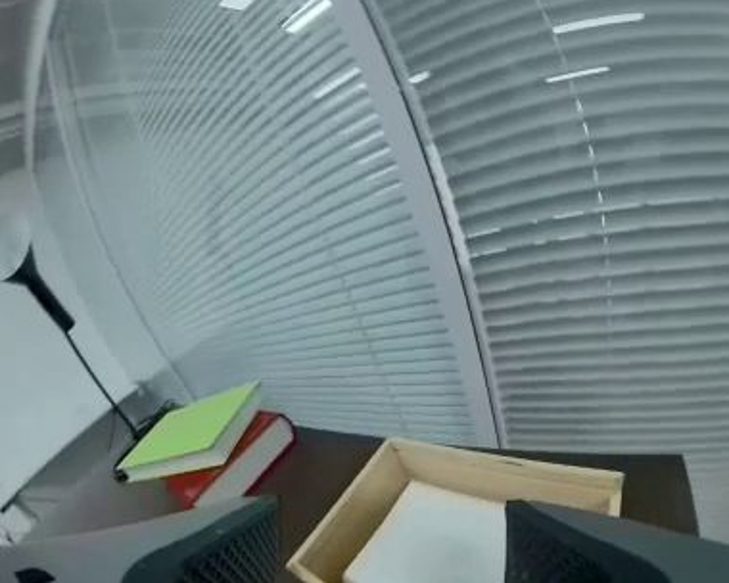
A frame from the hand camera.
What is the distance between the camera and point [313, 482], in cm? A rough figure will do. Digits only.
29

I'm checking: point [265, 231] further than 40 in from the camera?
No.

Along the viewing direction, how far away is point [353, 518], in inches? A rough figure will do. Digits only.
6

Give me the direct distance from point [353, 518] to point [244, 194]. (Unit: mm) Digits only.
483

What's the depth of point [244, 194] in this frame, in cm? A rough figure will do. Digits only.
47

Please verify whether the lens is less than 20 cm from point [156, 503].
No.

